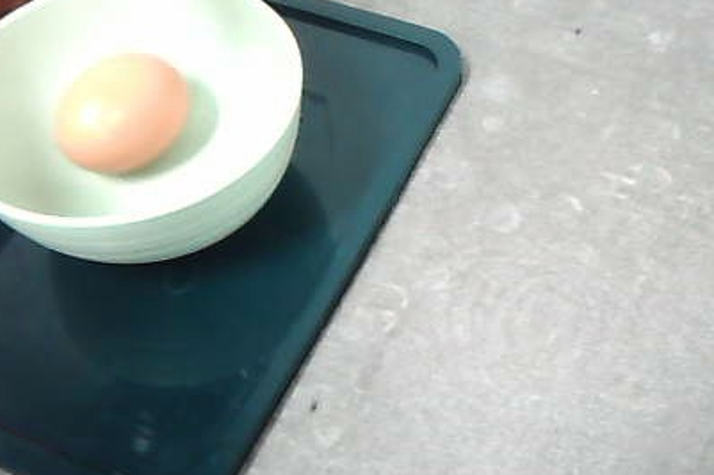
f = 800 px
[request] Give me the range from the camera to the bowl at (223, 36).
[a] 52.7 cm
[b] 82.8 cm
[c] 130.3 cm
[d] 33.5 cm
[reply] [d] 33.5 cm
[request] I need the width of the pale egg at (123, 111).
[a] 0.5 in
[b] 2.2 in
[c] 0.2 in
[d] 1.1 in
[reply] [b] 2.2 in
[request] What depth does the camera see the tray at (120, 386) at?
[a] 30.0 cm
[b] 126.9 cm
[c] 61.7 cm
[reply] [a] 30.0 cm
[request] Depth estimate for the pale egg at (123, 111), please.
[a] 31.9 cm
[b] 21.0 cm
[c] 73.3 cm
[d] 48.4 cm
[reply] [a] 31.9 cm
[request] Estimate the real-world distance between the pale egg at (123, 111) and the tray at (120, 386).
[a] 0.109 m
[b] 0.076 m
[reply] [a] 0.109 m
